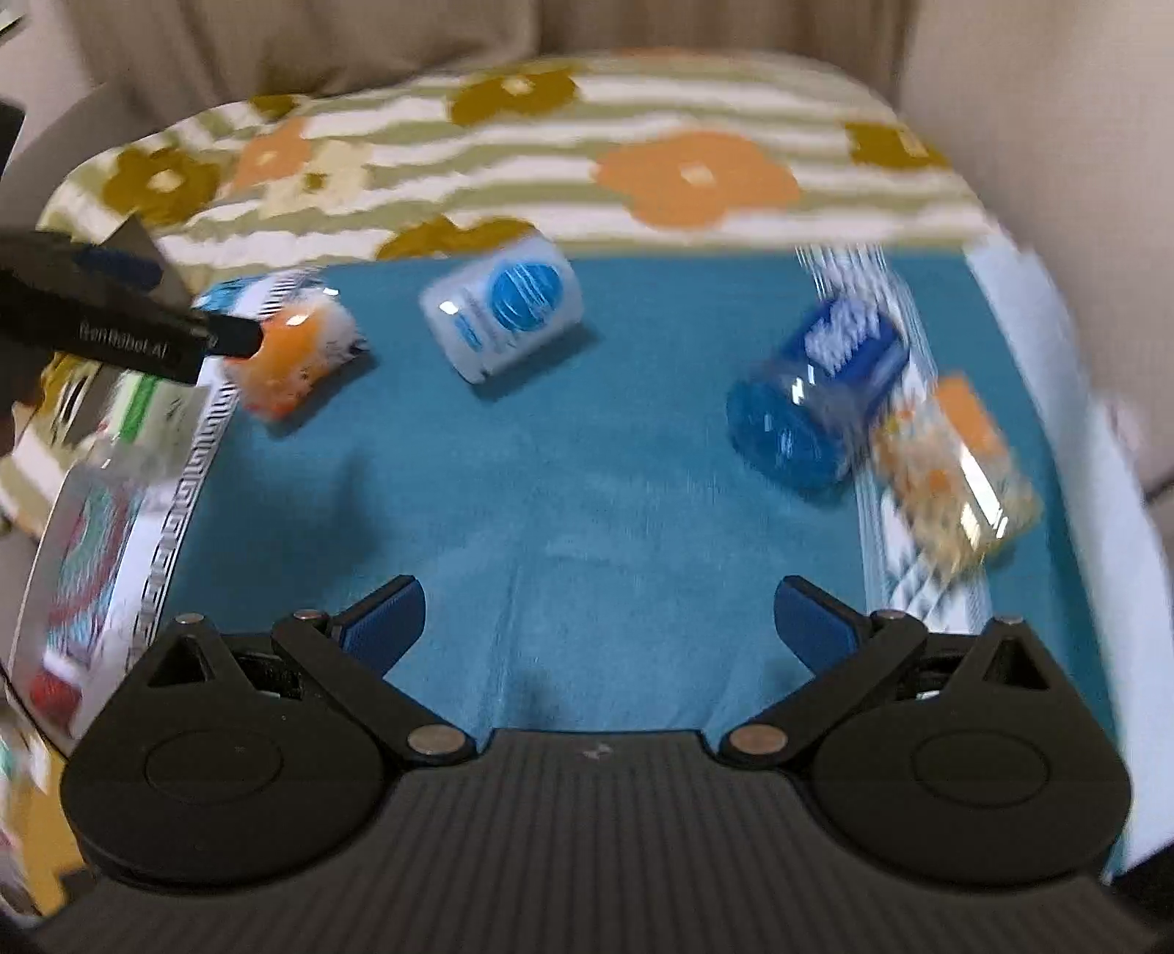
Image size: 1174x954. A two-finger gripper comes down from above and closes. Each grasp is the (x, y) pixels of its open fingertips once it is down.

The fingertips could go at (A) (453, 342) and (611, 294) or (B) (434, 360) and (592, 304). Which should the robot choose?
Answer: B

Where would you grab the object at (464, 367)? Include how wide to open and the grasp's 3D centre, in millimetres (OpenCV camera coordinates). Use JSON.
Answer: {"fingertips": [[431, 350], [584, 294]], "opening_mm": 90, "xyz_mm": [-46, -71, 290]}

